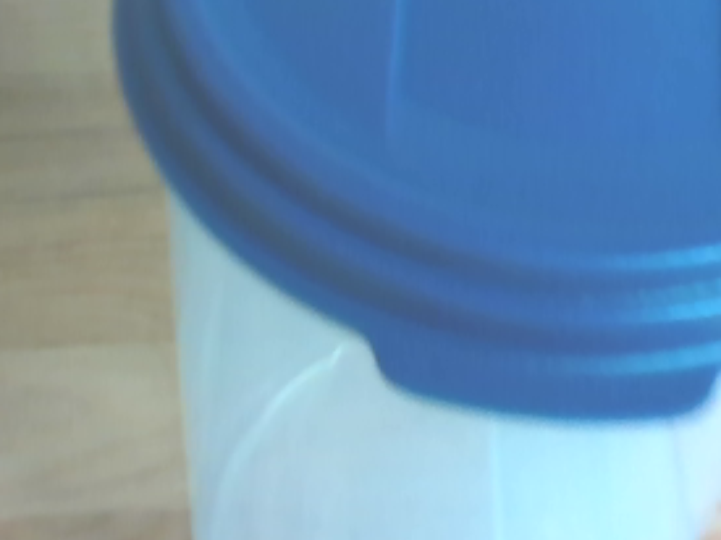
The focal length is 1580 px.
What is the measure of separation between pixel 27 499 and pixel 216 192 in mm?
214

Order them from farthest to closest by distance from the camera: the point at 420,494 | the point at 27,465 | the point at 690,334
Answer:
the point at 27,465
the point at 420,494
the point at 690,334

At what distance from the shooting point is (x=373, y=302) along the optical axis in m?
0.213

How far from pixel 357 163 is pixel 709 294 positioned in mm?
48

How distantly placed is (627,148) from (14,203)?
28.4 centimetres

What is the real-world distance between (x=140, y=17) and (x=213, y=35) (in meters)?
0.019

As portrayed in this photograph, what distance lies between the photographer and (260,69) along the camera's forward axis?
22.0cm

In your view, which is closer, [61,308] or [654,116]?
[654,116]

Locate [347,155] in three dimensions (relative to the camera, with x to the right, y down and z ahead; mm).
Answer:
(-2, -15, 212)

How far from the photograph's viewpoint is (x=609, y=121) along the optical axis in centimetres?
21.9

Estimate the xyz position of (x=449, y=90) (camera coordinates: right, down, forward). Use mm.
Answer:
(12, -25, 221)

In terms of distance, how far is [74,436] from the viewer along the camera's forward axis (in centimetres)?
42.3

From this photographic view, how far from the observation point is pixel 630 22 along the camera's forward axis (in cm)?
23.0

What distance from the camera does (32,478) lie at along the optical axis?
1.361 feet

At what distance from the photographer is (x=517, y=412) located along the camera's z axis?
21.4cm

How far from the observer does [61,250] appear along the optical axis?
0.457 meters

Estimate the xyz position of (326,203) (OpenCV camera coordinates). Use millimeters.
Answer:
(-5, -9, 212)

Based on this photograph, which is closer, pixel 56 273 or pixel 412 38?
pixel 412 38

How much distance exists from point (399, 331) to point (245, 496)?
10.6cm

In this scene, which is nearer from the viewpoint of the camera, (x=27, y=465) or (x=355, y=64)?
(x=355, y=64)

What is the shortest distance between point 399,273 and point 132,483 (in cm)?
22.5

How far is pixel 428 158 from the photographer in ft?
0.700

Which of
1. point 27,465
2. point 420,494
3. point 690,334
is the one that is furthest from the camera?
point 27,465
